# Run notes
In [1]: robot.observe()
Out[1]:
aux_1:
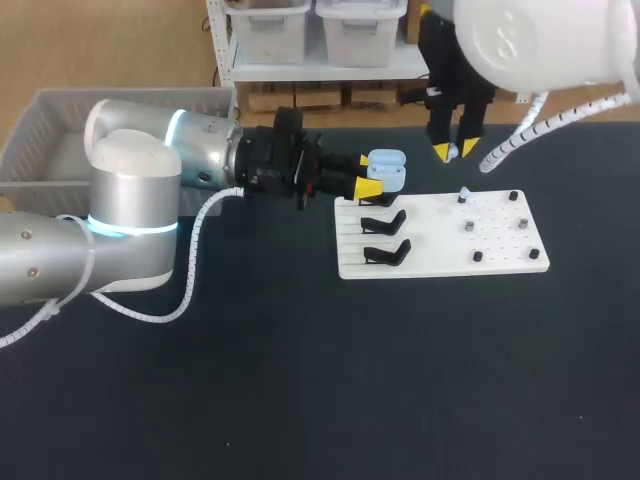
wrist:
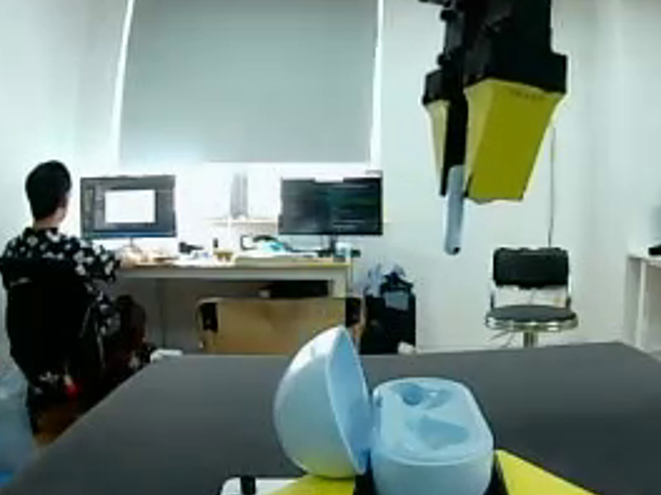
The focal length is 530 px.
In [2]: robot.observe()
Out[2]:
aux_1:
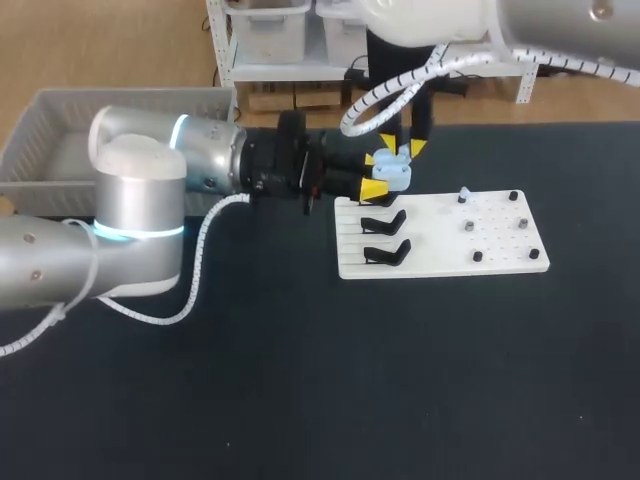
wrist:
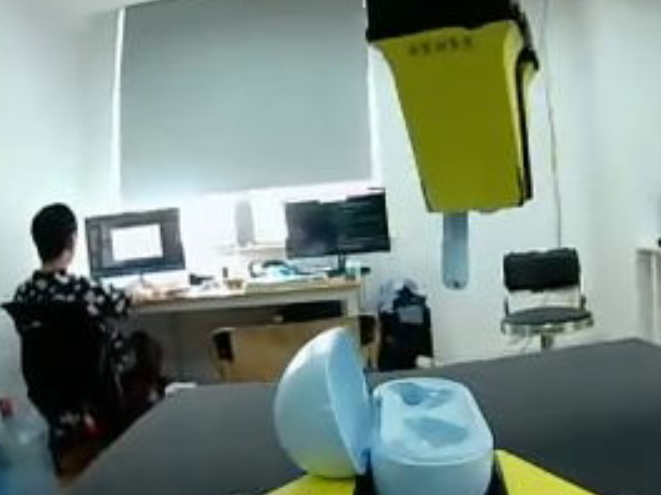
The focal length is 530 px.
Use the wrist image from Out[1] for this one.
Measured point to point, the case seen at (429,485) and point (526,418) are 1.3 feet apart.
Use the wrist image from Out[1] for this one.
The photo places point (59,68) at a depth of 9.0 feet.
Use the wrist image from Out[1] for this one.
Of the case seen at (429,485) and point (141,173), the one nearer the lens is the case seen at (429,485).
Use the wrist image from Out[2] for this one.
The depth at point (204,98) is 9.9 feet.
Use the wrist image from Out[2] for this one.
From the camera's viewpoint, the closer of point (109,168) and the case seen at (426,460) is the case seen at (426,460).
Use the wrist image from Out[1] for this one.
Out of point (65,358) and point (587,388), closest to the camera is point (587,388).
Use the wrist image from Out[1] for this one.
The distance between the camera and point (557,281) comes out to 6.5 feet.
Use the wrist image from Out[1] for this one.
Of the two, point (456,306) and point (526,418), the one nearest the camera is point (526,418).
